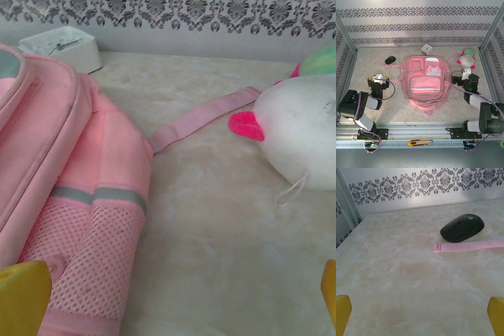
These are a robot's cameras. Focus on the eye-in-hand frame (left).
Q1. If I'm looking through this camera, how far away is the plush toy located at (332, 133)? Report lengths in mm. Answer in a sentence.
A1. It's roughly 203mm from the lens.

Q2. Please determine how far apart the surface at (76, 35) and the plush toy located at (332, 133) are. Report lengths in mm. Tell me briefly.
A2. About 366mm.

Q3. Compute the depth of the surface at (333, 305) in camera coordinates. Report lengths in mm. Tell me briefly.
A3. About 85mm from the camera.

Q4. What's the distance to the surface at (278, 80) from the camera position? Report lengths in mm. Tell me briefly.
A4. Maybe 382mm.

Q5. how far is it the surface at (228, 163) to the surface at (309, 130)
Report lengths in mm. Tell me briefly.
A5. Looks like 90mm.

